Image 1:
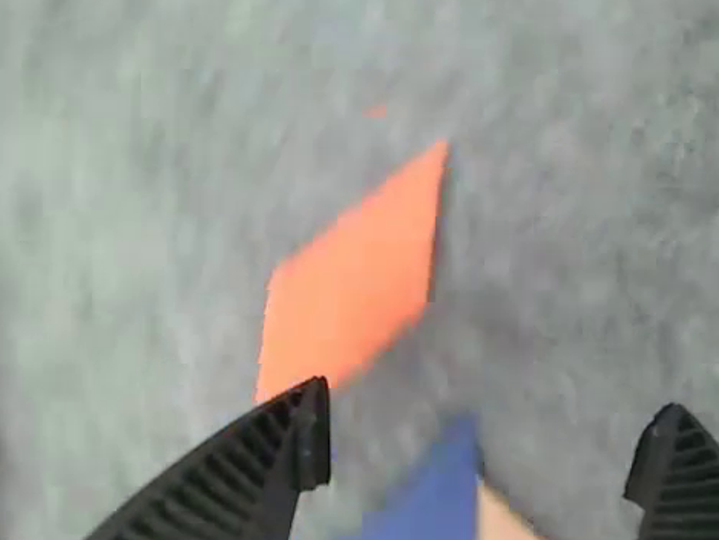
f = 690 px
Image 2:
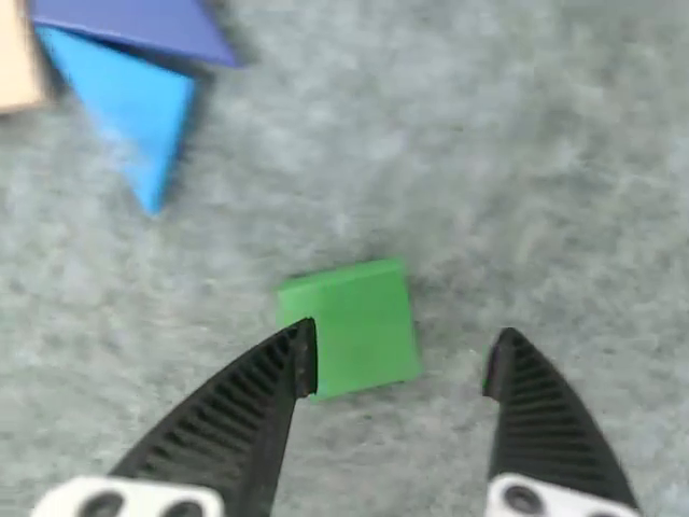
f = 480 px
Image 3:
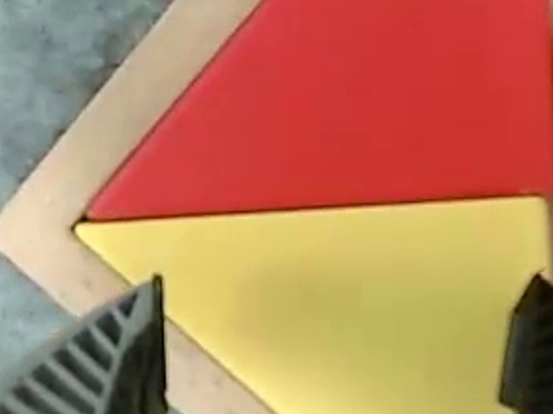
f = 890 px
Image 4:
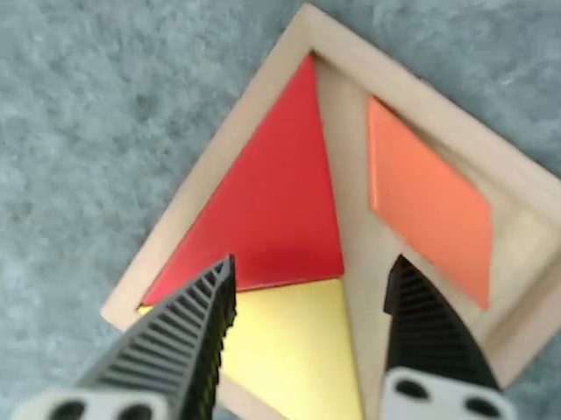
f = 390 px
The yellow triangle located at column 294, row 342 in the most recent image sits 5.1 in from the camera.
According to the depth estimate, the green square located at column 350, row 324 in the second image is 5.4 in from the camera.
